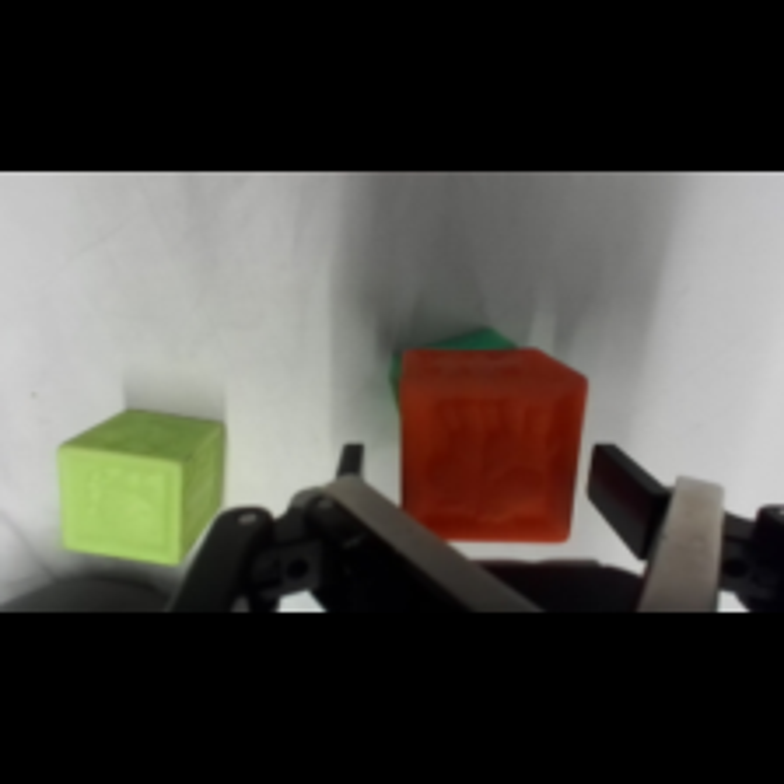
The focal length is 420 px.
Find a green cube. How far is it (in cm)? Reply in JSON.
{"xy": [141, 484], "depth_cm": 19.2}
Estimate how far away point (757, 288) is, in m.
0.212
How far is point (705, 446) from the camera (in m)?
0.233
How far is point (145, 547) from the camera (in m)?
0.200
